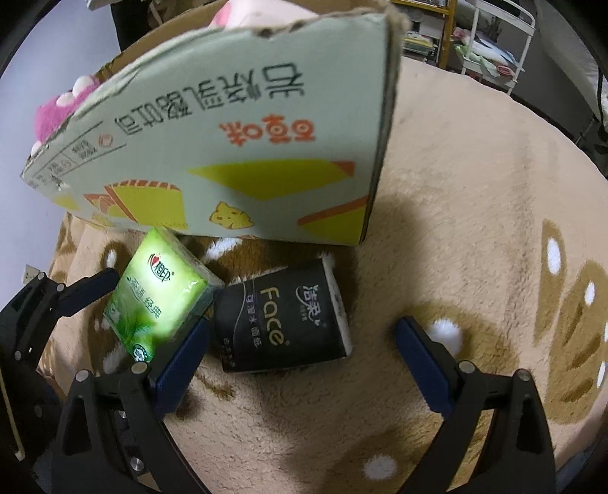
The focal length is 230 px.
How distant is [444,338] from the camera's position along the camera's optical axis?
10.6 cm

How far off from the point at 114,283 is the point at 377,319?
17.6 cm

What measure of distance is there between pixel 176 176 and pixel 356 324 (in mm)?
107

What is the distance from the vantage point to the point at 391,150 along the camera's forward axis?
146 millimetres

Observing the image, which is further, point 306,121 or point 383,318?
point 383,318

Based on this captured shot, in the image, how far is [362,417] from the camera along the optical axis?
0.10 metres

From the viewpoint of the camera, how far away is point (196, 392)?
0.390ft

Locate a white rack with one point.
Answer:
(494,41)

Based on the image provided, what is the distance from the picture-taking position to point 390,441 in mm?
92

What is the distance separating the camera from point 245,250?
0.14m

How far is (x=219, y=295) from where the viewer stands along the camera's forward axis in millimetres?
116

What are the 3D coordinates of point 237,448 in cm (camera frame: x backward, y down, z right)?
(-10.3, 12.1, -4.0)

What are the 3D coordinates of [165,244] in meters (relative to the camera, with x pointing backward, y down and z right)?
(-0.113, -0.004, -0.075)

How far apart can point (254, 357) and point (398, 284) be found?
0.08 m

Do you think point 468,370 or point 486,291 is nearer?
point 468,370

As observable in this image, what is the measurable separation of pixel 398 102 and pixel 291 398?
0.24m

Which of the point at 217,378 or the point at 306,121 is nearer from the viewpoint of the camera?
the point at 306,121

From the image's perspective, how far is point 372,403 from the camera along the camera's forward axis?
0.335 ft
